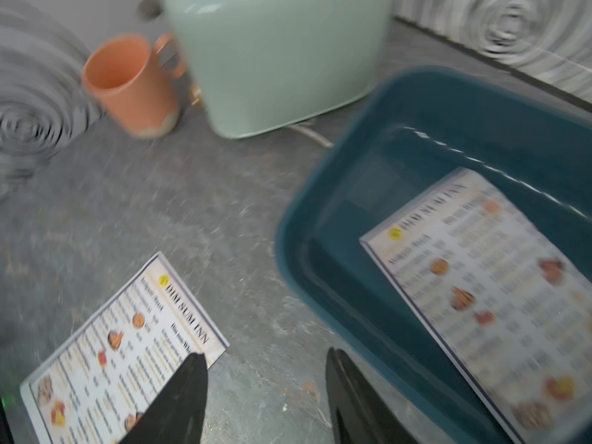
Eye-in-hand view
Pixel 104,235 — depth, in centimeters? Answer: 30.5 cm
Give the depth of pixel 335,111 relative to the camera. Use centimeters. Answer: 34.5 cm
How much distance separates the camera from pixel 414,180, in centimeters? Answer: 29.4 cm
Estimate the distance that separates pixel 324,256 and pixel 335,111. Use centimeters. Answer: 19.0 cm
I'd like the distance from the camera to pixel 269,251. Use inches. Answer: 11.4 in
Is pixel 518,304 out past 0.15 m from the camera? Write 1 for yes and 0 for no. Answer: 1
